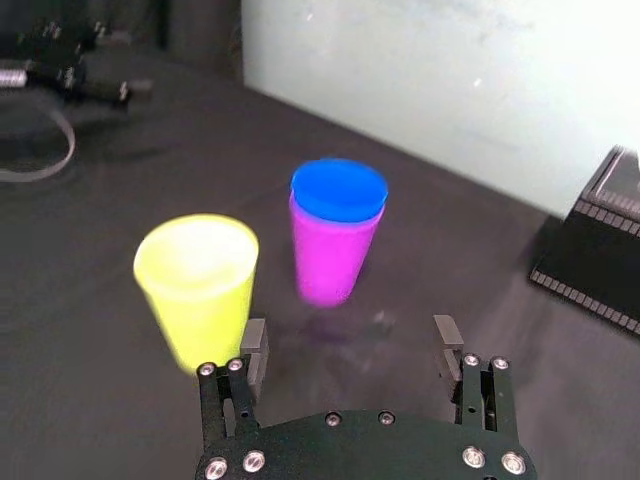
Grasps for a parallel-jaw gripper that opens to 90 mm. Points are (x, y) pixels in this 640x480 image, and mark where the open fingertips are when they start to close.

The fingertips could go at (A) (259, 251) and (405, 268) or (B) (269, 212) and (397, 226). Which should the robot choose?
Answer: B

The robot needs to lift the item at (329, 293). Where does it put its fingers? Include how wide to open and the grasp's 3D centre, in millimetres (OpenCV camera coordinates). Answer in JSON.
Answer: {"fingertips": [[275, 211], [393, 228]], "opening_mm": 83, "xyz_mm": [7, -19, 274]}

